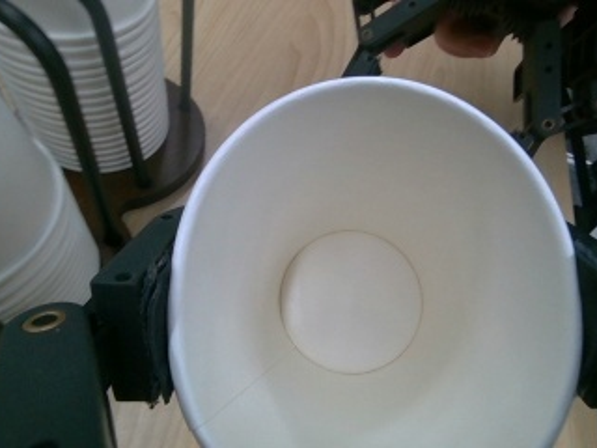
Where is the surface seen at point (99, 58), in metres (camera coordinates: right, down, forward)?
(-0.081, -0.067, 0.167)

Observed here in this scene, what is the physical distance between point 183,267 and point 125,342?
15 millimetres

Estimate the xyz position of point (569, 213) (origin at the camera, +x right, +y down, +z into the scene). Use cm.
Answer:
(21.0, -0.8, 30.5)

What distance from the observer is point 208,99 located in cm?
28.6

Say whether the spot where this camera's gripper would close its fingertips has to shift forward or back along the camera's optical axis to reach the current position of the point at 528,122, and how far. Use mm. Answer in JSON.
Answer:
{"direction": "forward", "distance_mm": 64}

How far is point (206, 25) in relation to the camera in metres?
0.33

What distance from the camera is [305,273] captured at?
0.399ft

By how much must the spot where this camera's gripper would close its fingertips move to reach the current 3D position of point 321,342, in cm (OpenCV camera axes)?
(-0.7, 2.7, 0.4)

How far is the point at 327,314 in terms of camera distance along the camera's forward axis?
0.389 feet

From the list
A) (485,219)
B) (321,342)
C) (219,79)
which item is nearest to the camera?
(485,219)

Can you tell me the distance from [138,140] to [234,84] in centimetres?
12.2

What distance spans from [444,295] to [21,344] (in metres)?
0.09

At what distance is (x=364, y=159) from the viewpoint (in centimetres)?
9.5

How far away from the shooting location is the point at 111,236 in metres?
0.20

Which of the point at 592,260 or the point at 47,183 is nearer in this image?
the point at 592,260

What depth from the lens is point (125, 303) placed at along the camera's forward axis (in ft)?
0.21

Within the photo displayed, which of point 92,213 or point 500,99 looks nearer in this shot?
point 92,213

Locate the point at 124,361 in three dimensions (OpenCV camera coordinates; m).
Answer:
(-0.029, 0.023, 0.067)

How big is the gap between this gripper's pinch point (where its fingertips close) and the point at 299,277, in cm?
1.8

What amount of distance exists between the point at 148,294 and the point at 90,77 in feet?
0.47

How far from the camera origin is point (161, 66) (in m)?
0.21

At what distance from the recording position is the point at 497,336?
8.2cm

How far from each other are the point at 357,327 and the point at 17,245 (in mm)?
108

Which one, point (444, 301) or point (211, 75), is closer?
point (444, 301)

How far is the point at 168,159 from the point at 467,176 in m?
0.19

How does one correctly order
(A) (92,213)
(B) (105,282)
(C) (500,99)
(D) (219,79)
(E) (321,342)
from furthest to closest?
(C) (500,99) → (D) (219,79) → (A) (92,213) → (E) (321,342) → (B) (105,282)

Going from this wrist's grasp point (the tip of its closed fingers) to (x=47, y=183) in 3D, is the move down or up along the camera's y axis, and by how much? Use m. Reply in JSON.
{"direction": "up", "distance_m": 0.021}
